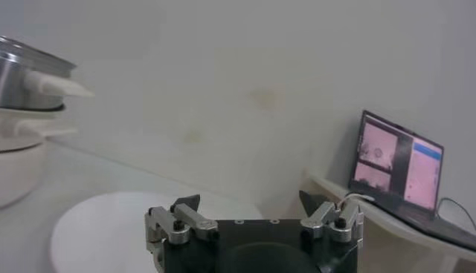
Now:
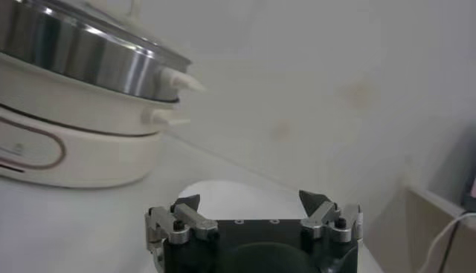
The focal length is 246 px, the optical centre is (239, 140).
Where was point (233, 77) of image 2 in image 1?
[139, 82]
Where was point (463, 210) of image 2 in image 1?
[348, 191]
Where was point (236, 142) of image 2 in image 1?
[148, 150]
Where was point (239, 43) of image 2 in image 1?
[143, 47]
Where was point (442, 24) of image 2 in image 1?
[323, 37]
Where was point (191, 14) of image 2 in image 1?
[86, 13]
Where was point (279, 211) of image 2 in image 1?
hidden
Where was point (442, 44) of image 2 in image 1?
[325, 54]
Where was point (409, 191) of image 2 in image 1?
[311, 181]
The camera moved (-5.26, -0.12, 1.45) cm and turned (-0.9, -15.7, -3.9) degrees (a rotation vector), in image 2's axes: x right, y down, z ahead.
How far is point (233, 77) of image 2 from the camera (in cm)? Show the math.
Same point in image 1: (139, 82)
Lens distortion: small
With the camera's turn undone = (139, 82) rotated by (0.9, 15.7, 3.9) degrees = (215, 78)
Disparity in x = 215 - 233 = -18 px
Pixels from centre = 215 - 239 = -24 px
Depth = (focal length * move right - pixels from centre * move ahead) / disparity = (246 * (-5.26) - (-24) * 1.45) / (-18) = (-1293.96 - (-34.8)) / (-18) = -1259.16 / (-18) = 70.0 cm
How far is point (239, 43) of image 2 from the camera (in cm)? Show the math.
Same point in image 1: (143, 47)
Lens distortion: small
With the camera's turn undone = (143, 47) rotated by (0.9, 15.7, 3.9) degrees = (221, 45)
Disparity in x = 221 - 239 = -18 px
Pixels from centre = 221 - 239 = -18 px
Depth = (focal length * move right - pixels from centre * move ahead) / disparity = (246 * (-5.26) - (-18) * 1.45) / (-18) = (-1293.96 - (-26.1)) / (-18) = -1267.86 / (-18) = 70.4 cm
